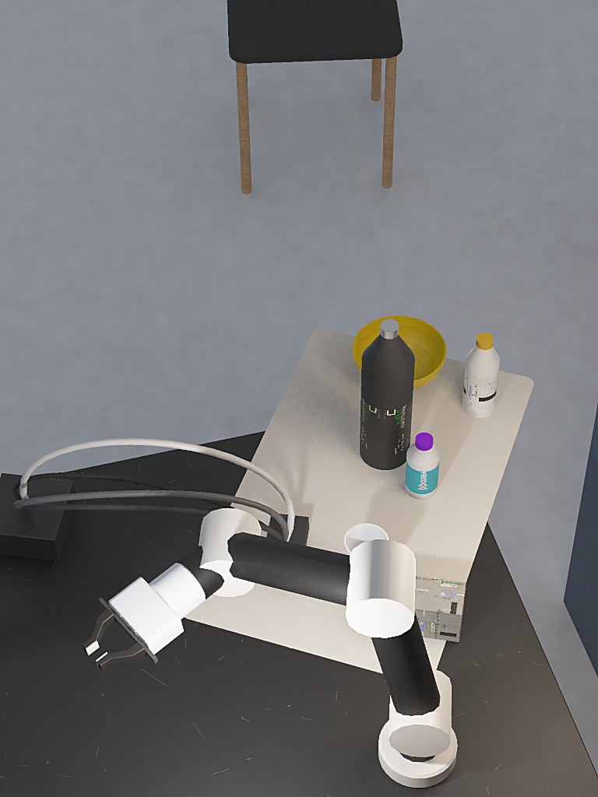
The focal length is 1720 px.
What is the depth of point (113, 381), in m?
4.19
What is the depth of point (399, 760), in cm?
256.5
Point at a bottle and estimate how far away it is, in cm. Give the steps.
Location: (422, 468)
Edge pixels: (406, 464), (438, 466)
Apparent size = sqrt((438 - 406)^2 + (466 - 464)^2) = 32 px
Real size ≈ 5.3 cm
Distance from the camera = focal length * real size / apparent size = 1720 * 5.3 / 32 = 284.9 cm
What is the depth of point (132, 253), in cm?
450.2
